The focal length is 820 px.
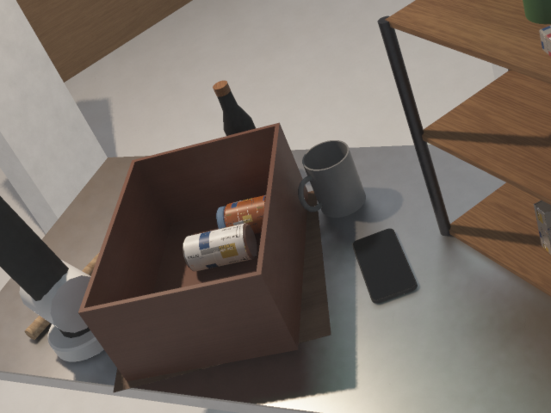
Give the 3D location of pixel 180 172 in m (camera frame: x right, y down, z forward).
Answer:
(-0.182, -0.065, 1.576)

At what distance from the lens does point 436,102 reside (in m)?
2.907

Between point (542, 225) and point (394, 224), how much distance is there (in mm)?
290

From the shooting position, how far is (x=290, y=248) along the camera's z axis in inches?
54.19

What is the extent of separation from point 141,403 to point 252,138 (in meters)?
1.063

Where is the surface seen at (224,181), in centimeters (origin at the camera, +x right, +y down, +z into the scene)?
(-9.9, -4.7, 158.3)

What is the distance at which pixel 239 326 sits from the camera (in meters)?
1.261

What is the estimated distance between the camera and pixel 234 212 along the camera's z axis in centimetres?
151.3

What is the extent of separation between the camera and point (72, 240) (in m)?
1.755

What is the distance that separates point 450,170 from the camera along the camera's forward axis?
4.913ft

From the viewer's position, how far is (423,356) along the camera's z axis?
1.191 m

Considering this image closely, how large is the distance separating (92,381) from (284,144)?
532 mm

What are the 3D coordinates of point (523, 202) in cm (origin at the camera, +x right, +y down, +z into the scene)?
(41.3, -0.6, 135.2)

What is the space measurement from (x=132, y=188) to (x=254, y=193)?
0.770 feet

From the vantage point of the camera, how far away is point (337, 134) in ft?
9.738

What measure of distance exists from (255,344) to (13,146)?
1776 millimetres

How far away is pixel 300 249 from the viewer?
4.712 feet
